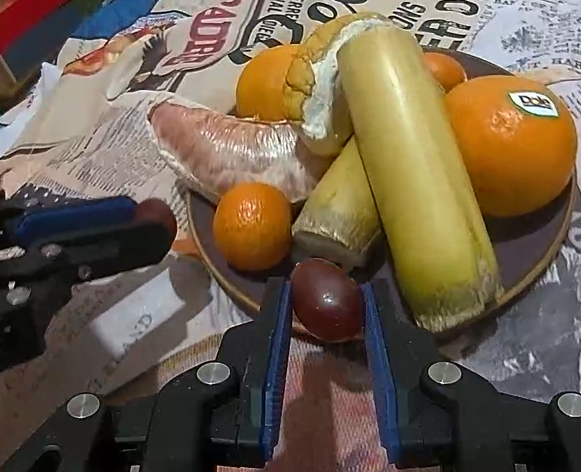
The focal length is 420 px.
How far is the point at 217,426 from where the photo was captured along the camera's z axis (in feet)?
0.237

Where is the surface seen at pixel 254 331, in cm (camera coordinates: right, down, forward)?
(-0.8, 2.2, 9.6)

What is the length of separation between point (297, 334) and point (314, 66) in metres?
0.110

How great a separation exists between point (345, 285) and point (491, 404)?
0.198 feet

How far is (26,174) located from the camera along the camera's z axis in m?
0.331

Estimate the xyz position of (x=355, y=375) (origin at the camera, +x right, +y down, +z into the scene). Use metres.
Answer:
(0.023, 0.052, 0.151)

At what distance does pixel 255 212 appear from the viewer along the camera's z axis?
16.8 cm

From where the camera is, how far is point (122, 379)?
169 millimetres

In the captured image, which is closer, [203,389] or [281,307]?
[203,389]

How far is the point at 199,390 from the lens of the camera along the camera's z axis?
0.252 ft

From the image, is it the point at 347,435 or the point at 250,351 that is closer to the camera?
the point at 250,351

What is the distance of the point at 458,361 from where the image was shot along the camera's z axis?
0.144 metres

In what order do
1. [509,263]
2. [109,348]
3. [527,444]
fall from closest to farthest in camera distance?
1. [527,444]
2. [509,263]
3. [109,348]

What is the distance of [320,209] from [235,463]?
111mm

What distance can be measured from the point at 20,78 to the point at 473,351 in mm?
1131

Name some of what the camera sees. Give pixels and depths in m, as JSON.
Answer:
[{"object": "plate", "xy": [541, 256], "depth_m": 0.147}]

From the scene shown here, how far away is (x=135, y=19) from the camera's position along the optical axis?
86.1 cm

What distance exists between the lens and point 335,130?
174mm
